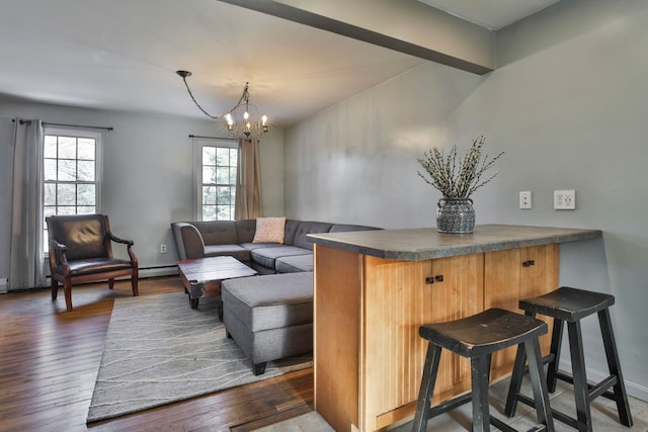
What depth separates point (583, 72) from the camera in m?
1.96

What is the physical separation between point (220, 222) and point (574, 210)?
4.45 m

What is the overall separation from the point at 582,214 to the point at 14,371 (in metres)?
3.61

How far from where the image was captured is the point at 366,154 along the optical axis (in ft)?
12.5

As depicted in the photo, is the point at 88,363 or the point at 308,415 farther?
the point at 88,363

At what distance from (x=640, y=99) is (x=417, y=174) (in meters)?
1.60

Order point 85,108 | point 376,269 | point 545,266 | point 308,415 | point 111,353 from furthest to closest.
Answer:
point 85,108 → point 111,353 → point 545,266 → point 308,415 → point 376,269

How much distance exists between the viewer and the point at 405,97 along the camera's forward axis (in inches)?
128

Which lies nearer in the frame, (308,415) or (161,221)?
(308,415)

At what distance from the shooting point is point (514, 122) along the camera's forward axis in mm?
2295

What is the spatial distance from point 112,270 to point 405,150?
3381 mm

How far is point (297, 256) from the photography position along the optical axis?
3.97 m

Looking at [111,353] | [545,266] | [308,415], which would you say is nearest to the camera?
[308,415]

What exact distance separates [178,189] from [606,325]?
16.8 feet

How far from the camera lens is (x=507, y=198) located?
2.38 meters

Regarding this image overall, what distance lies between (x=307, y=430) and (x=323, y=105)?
3760mm

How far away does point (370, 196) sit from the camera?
379 cm

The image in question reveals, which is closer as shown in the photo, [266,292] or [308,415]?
[308,415]

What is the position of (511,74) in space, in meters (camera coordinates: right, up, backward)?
(1.27, 0.96, -2.31)

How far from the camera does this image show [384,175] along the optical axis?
3547mm

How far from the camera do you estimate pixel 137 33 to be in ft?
8.25

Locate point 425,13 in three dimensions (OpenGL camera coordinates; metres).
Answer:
(0.61, 1.22, -2.07)

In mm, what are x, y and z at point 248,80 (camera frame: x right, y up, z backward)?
(-765, 1375, -3473)
